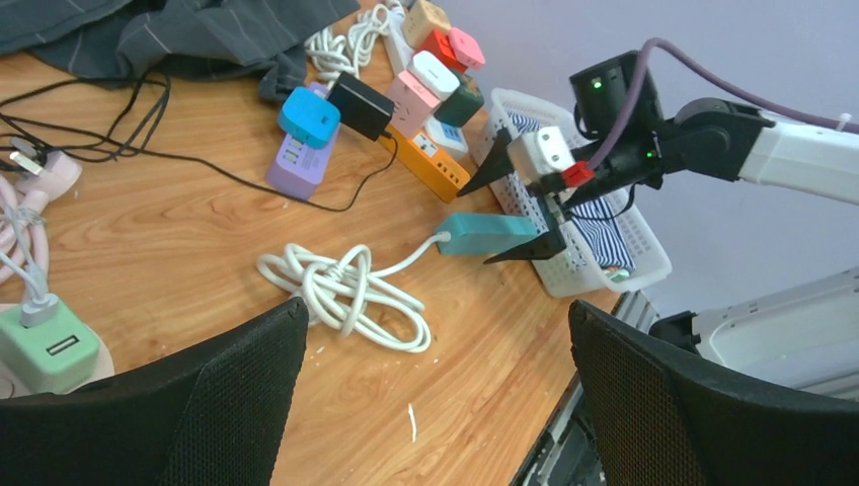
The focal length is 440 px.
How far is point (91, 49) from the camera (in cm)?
37.4
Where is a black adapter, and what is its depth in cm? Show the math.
Pixel: (363, 104)
Edges: (331, 89), (387, 124)
Span in the image = sqrt((387 - 331)**2 + (124 - 89)**2) = 66 px
Physical span ~ 7.1 cm
Depth = focal length * physical span / span in the image = 440 * 7.1 / 66 = 47.3 cm
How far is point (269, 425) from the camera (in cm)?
11.6
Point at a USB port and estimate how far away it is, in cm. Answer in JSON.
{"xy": [63, 345], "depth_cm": 21.3}
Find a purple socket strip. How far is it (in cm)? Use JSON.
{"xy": [296, 162], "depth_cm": 43.2}
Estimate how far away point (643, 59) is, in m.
0.388
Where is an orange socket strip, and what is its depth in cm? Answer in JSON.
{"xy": [431, 162], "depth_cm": 58.0}
